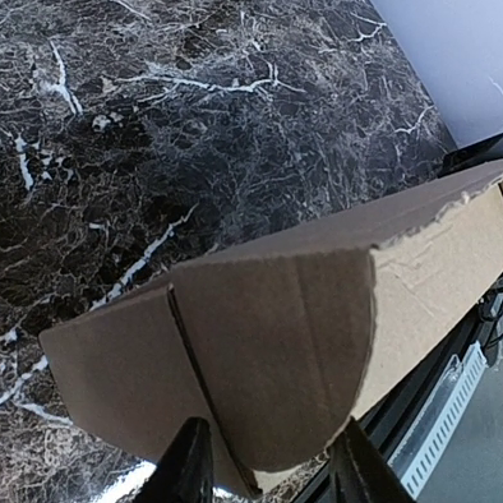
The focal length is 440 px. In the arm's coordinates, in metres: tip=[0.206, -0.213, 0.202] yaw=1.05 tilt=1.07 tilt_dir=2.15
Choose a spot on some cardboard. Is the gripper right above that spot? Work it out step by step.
Cardboard: pixel (275, 336)
Going straight down, the gripper lands at: (276, 435)
Offset right in the picture ≈ -0.012 m
Offset up in the picture ≈ 0.021 m
Picture right, in the arm's axes = (cos(yaw), sin(yaw)) = (cos(1.05), sin(1.05)) = (0.498, 0.867)
Picture up, in the arm's axes = (-sin(yaw), cos(yaw)) = (-0.867, 0.498)
Move = offset right × picture right + offset up × picture up = -0.012 × (0.498, 0.867) + 0.021 × (-0.867, 0.498) = (-0.024, 0.000) m
Target = tip + move = (0.206, -0.213) + (-0.024, 0.000) = (0.182, -0.213) m
Distance to move = √((-0.024)² + 0.000²) = 0.024 m
Lined up (within 0.02 m)? 0.024 ≥ 0.02, so no
